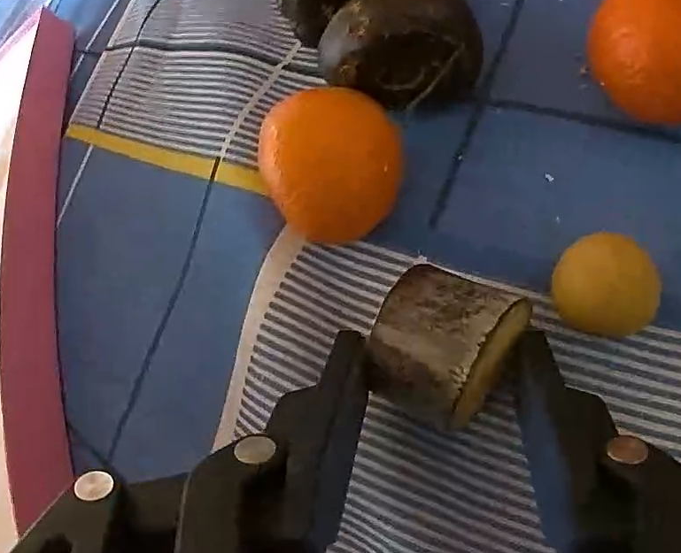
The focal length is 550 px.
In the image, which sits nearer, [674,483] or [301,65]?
[674,483]

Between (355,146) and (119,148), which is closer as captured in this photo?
(355,146)

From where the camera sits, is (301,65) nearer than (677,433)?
No

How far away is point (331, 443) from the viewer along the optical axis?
0.086 meters

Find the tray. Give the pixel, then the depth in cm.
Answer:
(35, 221), 21.2 cm

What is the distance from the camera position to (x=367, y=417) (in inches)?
5.35

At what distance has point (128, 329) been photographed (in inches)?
7.09

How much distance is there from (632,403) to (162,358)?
13.7cm

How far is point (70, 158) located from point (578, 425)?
0.781ft

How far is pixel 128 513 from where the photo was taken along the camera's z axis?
76 mm

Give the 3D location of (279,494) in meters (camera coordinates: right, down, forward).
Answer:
(-0.010, 0.033, 0.078)

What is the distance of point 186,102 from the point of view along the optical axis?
204mm

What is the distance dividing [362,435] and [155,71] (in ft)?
0.580

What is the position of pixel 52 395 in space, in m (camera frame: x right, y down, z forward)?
(-0.112, 0.048, 0.186)

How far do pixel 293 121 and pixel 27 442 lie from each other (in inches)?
5.70

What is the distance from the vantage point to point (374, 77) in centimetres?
13.7

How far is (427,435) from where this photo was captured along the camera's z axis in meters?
0.128

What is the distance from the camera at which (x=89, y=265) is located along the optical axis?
0.659 ft
